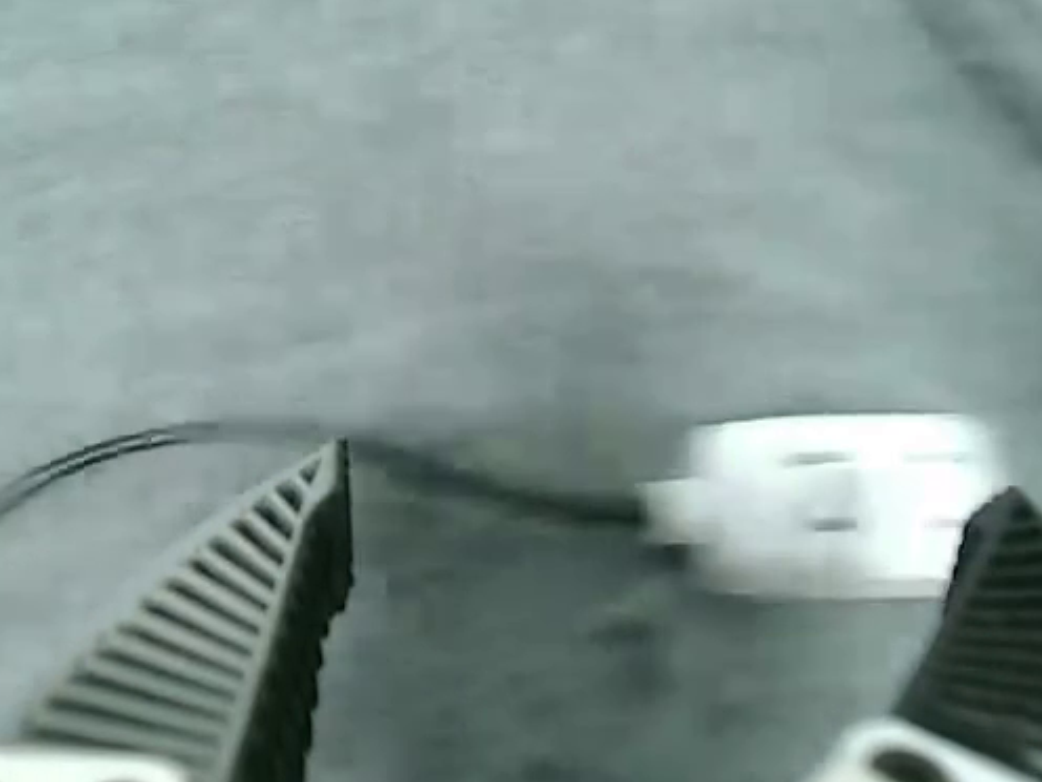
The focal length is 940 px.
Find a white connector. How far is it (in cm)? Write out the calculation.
Location: (793, 505)
Endpoints: (823, 417), (823, 598)
Size in pixels = 598 − 417 = 181 px
Real size ≈ 3.1 cm
Depth = focal length × real size ÷ size in pixels = 940 × 3.1 ÷ 181 = 16.1 cm
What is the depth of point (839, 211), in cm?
21.7
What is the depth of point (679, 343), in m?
0.196
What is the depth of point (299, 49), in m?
0.225
